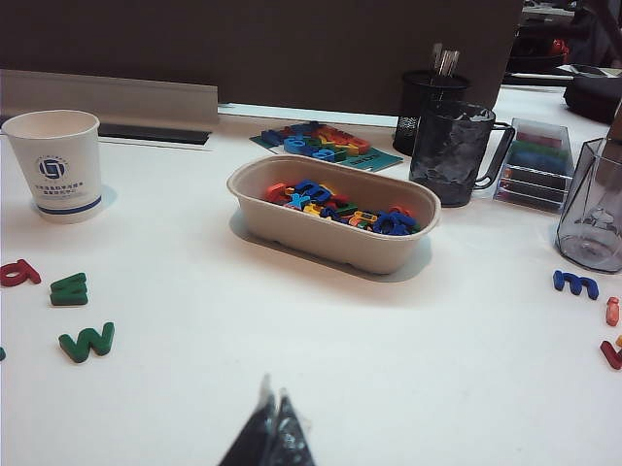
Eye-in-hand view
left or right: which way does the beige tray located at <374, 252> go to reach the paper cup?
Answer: left
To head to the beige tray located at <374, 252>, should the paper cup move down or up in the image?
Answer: down
